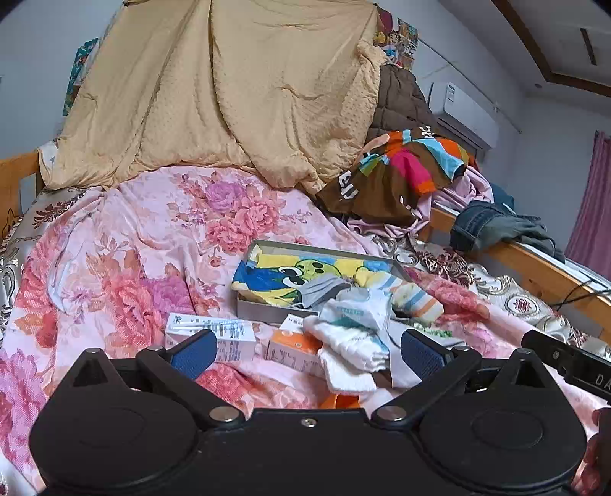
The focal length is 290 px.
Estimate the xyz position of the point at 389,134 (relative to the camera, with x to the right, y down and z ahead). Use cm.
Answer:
(29.0, -46.3, 92.2)

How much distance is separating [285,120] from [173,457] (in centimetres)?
118.1

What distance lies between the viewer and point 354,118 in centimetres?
92.6

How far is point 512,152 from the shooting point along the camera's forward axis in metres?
2.304

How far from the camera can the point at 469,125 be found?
163.1 cm

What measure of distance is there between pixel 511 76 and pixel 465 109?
128.2 centimetres

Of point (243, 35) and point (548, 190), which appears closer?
point (243, 35)

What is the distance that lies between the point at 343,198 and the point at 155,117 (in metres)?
0.690

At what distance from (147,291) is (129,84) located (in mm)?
932

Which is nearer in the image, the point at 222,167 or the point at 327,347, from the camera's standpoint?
the point at 327,347

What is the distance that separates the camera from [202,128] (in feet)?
2.739

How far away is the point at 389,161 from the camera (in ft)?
2.724

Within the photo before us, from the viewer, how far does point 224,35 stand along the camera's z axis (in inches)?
33.95

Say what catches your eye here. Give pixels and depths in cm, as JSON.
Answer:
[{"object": "box", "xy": [267, 310], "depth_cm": 43.7}, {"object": "bed", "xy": [126, 268], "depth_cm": 34.8}]

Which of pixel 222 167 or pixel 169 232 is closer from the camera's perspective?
pixel 169 232

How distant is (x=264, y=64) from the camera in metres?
0.981

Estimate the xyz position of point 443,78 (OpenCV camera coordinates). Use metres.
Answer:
(0.971, -1.332, 1.572)

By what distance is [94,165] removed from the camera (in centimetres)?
60.9
